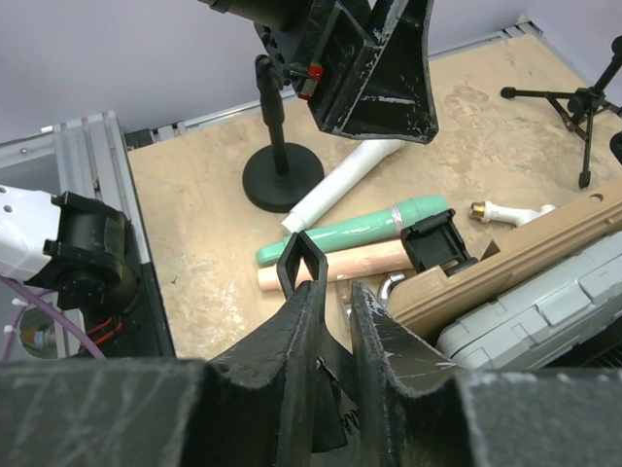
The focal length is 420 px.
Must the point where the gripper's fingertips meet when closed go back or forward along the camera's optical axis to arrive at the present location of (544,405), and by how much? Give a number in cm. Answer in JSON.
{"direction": "back", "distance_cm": 11.6}

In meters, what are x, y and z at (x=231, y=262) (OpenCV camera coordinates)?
(-0.095, 0.035, 0.519)

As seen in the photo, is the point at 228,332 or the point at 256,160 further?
the point at 256,160

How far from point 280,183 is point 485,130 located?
315 millimetres

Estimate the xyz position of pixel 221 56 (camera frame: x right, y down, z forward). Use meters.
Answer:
(-0.132, -0.260, 0.632)

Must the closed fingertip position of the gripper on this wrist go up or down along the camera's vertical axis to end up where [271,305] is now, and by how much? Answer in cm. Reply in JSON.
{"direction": "down", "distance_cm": 5.4}

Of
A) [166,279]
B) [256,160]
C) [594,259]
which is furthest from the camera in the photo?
[256,160]

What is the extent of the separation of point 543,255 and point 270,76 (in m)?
0.301

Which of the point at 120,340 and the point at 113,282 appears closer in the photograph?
the point at 113,282

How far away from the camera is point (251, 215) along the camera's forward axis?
0.552 metres

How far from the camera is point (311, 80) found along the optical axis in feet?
0.726

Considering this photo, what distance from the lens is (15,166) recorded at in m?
0.614

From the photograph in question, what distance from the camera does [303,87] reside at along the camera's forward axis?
0.224 meters

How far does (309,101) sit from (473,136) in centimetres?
44.6

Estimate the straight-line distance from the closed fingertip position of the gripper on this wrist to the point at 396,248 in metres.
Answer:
0.342

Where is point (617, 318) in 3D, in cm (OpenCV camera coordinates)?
(29.3, 8.1, 38.1)

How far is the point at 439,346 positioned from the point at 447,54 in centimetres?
57.0

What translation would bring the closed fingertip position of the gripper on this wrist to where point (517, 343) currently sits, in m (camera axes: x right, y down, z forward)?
(0.148, 0.055, 0.159)

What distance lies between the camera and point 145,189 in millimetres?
583

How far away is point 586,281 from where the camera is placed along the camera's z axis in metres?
0.321

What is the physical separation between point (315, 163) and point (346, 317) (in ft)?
0.719

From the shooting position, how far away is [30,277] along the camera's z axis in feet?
1.208

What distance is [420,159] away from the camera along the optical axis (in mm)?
587

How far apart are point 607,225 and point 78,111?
2.219 ft

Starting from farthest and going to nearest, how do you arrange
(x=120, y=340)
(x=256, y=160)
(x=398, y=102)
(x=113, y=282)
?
(x=256, y=160) > (x=120, y=340) > (x=113, y=282) > (x=398, y=102)

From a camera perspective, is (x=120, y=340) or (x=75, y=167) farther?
(x=75, y=167)

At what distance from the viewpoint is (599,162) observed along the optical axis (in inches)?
22.48
